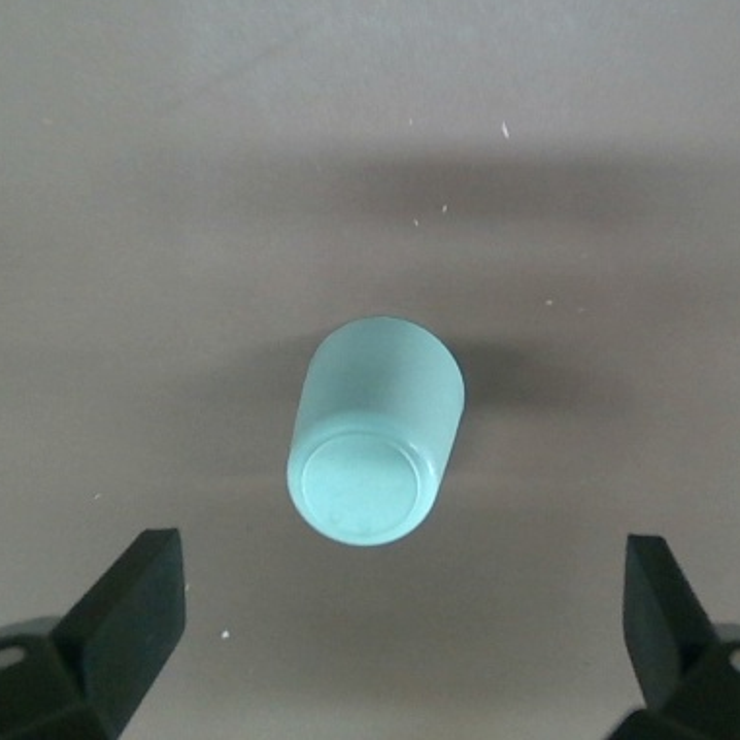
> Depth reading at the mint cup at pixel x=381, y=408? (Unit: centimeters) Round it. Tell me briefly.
28 cm from the camera.
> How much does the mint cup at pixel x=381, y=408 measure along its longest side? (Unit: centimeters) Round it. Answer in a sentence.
It's about 10 cm long.
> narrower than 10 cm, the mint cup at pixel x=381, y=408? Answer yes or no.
yes
